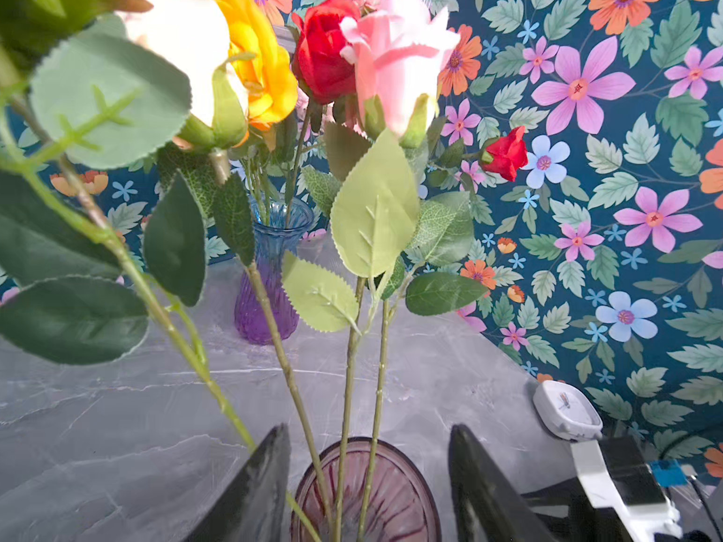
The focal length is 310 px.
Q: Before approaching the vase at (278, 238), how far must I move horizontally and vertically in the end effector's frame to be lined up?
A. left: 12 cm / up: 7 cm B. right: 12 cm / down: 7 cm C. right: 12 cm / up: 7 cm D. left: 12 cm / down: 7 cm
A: D. left: 12 cm / down: 7 cm
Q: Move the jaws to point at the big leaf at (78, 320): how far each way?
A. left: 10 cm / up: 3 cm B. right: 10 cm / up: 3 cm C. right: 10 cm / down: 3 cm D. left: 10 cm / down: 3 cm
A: A. left: 10 cm / up: 3 cm
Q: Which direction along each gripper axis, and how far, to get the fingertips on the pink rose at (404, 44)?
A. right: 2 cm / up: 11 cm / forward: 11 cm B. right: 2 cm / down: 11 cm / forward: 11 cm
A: A. right: 2 cm / up: 11 cm / forward: 11 cm
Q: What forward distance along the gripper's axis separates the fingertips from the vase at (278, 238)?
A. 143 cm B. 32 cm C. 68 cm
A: B. 32 cm
